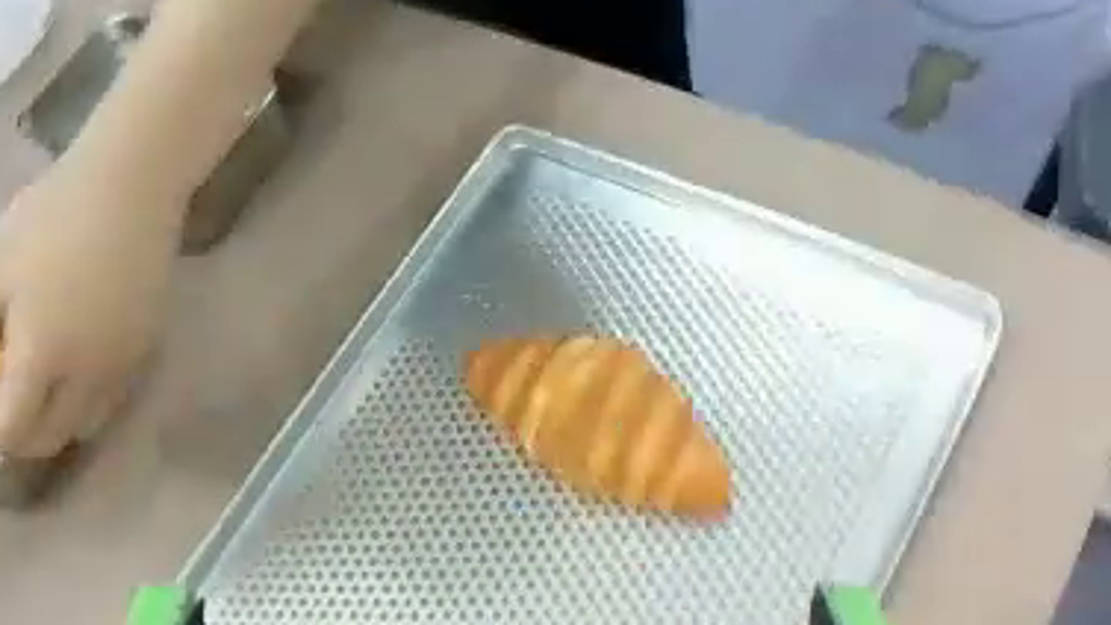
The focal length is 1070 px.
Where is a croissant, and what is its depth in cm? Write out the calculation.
Pixel: (599, 417)
Opposite edges: (514, 336), (698, 520)
Size in pixels = sqrt((698 - 514)^2 + (520 - 336)^2) = 260 px
True size: about 12.7 cm
Depth = focal length * true size / size in pixels = 1070 * 12.7 / 260 = 52.3 cm
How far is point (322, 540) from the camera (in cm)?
53.1
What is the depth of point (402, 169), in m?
0.64
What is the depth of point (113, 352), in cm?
46.3
